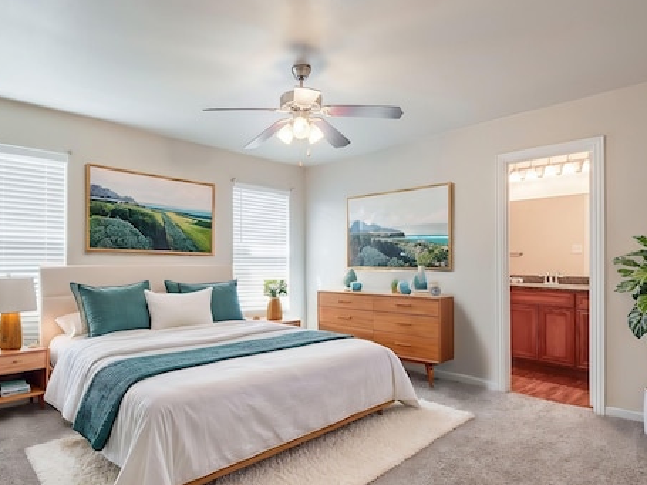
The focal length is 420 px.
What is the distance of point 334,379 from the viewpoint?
9.57 feet

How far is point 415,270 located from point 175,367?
3.27 m

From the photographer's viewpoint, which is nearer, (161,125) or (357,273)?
(161,125)

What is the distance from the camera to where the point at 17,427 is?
286 cm

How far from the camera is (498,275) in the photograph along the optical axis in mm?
4360

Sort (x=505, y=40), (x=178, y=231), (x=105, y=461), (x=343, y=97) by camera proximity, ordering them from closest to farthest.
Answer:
(x=105, y=461) < (x=505, y=40) < (x=343, y=97) < (x=178, y=231)

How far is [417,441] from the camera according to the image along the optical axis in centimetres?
295

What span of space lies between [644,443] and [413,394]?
1532 millimetres

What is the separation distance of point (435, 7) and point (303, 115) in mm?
964

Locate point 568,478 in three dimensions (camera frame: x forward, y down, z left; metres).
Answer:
(2.56, 1.38, -1.41)

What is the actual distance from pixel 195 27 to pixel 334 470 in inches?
109

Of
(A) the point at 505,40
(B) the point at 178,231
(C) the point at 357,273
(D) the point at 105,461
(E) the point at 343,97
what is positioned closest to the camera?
(D) the point at 105,461

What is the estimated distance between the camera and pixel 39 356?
124 inches

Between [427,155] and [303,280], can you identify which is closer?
[427,155]

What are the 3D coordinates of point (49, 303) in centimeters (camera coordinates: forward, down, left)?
(344, 54, 243)

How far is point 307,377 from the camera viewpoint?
8.94 feet

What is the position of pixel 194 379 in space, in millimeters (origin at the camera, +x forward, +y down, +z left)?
(2262, 770, 733)

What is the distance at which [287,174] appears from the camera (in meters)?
5.96

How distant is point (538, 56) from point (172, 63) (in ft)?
8.15

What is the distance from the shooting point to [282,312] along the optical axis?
5.48 m

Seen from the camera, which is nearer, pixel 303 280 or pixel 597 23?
pixel 597 23

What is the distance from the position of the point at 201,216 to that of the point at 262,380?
2.87m

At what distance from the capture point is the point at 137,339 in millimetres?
3070
